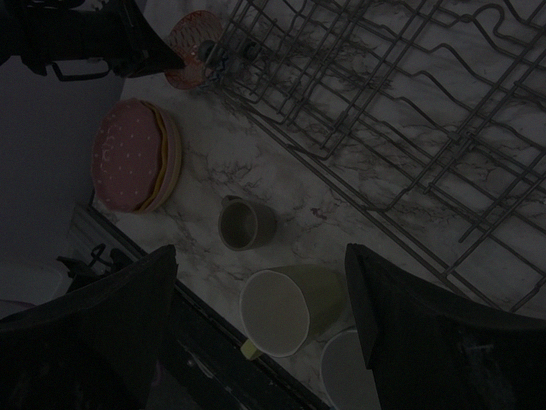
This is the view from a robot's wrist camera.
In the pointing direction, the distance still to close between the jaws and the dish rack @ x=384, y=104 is 25.7 cm.
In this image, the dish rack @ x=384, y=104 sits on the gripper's right.
